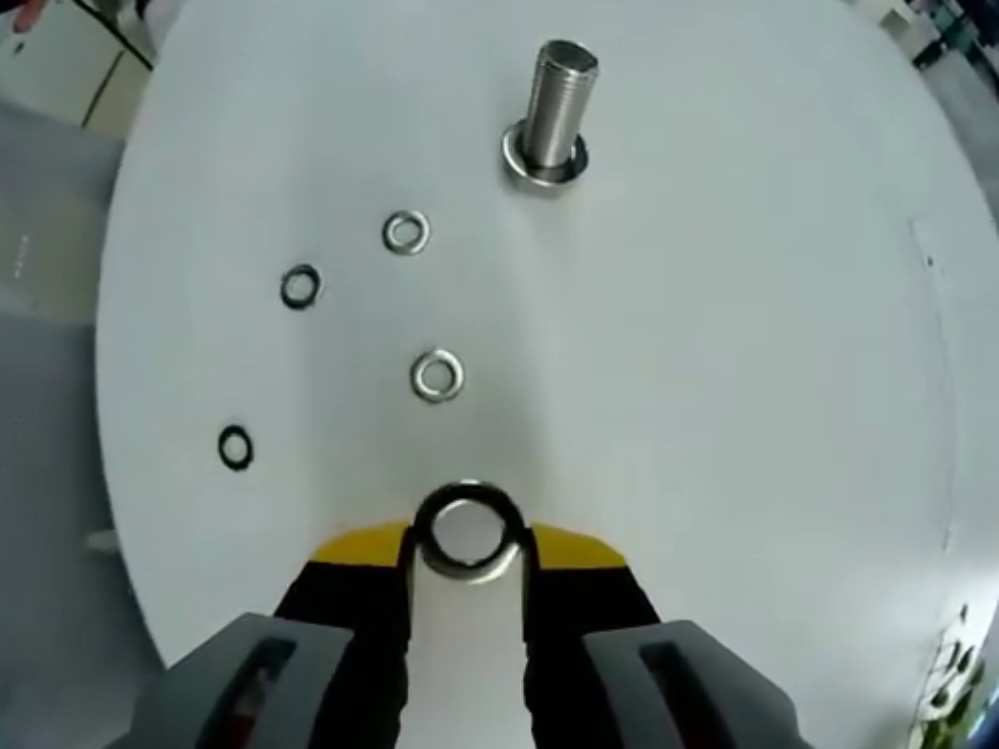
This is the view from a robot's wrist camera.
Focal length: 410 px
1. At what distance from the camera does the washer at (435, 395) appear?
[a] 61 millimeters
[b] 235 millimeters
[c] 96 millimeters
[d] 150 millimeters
[d] 150 millimeters
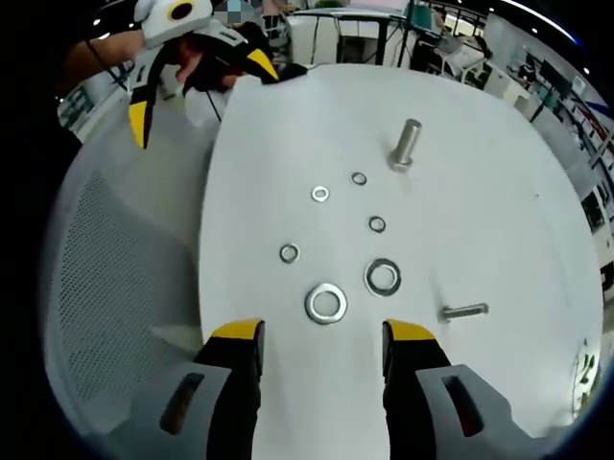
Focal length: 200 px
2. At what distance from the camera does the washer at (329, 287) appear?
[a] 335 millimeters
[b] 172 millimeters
[b] 172 millimeters
